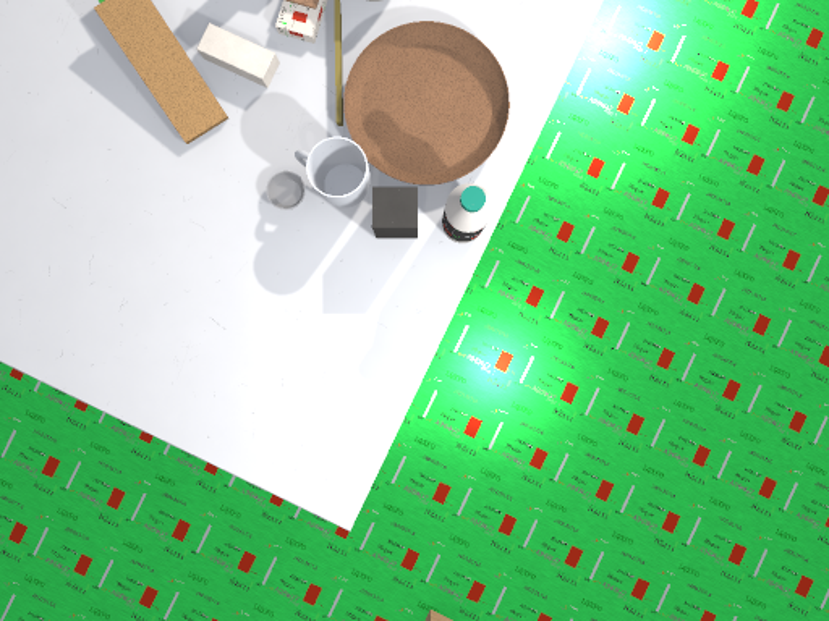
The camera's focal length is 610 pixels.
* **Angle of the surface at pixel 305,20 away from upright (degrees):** 90
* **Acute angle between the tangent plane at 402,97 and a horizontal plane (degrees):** 0
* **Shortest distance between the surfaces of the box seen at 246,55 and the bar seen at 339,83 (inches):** 3.3
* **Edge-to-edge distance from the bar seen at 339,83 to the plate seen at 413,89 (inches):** 0.3
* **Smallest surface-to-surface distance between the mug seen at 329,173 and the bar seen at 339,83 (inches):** 2.0
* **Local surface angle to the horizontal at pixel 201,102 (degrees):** 12
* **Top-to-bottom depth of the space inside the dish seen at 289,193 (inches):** 0.6
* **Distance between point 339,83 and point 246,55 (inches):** 5.3
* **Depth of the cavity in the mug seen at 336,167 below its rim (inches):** 3.9
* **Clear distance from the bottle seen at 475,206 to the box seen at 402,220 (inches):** 1.4
